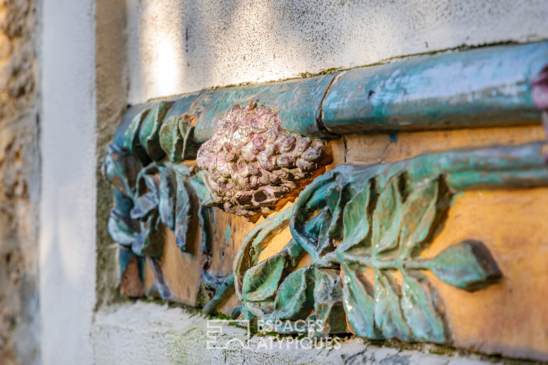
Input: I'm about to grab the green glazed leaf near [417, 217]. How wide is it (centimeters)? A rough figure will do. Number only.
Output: 2
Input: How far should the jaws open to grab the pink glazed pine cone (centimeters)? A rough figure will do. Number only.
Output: 12
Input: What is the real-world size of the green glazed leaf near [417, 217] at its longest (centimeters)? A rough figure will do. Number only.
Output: 6
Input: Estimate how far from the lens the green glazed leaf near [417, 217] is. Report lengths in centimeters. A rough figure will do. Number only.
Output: 57
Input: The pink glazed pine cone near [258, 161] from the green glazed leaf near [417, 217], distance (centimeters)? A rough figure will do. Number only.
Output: 16
